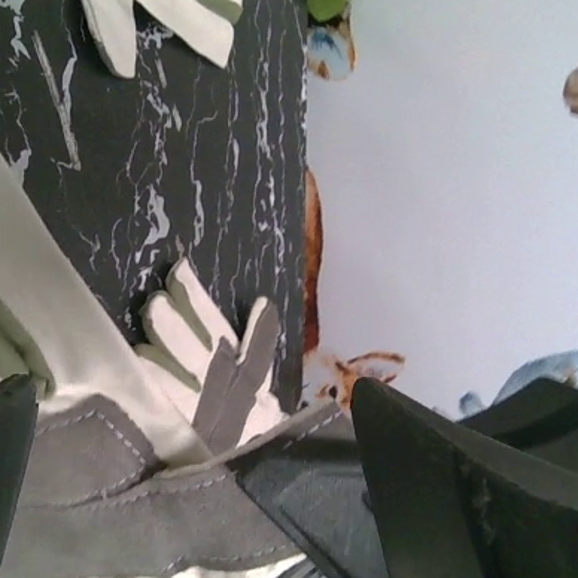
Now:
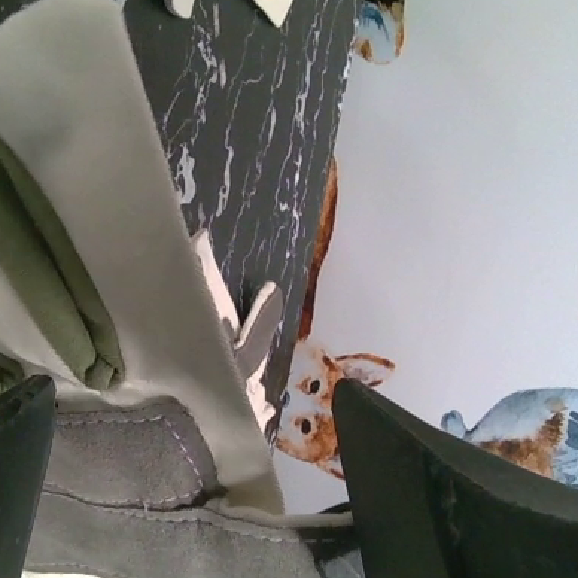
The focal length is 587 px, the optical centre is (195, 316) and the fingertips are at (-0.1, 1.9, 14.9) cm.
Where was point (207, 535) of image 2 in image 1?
[159, 504]
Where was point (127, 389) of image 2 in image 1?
[60, 395]
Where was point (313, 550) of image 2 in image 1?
[237, 476]
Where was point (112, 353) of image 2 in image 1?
[41, 367]
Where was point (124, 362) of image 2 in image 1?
[52, 373]
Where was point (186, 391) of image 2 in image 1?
[108, 385]
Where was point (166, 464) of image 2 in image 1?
[108, 451]
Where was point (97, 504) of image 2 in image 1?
[68, 506]
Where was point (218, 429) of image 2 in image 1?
[143, 411]
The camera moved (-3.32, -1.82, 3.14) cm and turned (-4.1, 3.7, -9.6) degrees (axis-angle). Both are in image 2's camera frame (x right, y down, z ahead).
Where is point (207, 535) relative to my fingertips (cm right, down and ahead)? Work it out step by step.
In image 1: (159, 504)
Lens distortion: small
Corrected for the turn = (159, 504) rotated by (4.1, -3.7, 9.6) degrees = (95, 448)
Shift in x = 95 - 207 = -112 px
Pixels from centre = 95 - 195 = -100 px
Depth = (focal length * move right - pixels from centre * move ahead) / shift = (587 * (-3.32) - (-100) * 3.14) / (-112) = (-1948.84 - (-314)) / (-112) = -1634.84 / (-112) = 14.6 cm
Right of the camera = (x - centre x) * depth / focal length = (207 - 195) * 14.6 / 587 = 0.3 cm
Down from the camera = (y - centre y) * depth / focal length = (535 - 316) * 14.6 / 587 = 5.4 cm
From the fingertips = (right, down, depth) - fingertips = (0.3, 5.4, 14.6) - (-0.1, 1.9, 14.9) = (0.4, 3.5, -0.3) cm
Between the fingers? no
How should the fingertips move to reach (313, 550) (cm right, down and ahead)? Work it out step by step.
In image 1: (237, 476)
Lens distortion: small
Corrected for the turn = (237, 476) rotated by (4.1, -3.7, 9.6) degrees = (176, 433)
Shift in x = 176 - 313 = -137 px
Pixels from centre = 176 - 195 = -19 px
Depth = (focal length * move right - pixels from centre * move ahead) / shift = (587 * (-3.32) - (-19) * 3.14) / (-137) = (-1948.84 - (-59.66)) / (-137) = -1889.18 / (-137) = 13.8 cm
Right of the camera = (x - centre x) * depth / focal length = (313 - 195) * 13.8 / 587 = 2.8 cm
Down from the camera = (y - centre y) * depth / focal length = (550 - 316) * 13.8 / 587 = 5.5 cm
From the fingertips = (right, down, depth) - fingertips = (2.8, 5.5, 13.8) - (-0.1, 1.9, 14.9) = (2.9, 3.6, -1.1) cm
Between the fingers? maybe
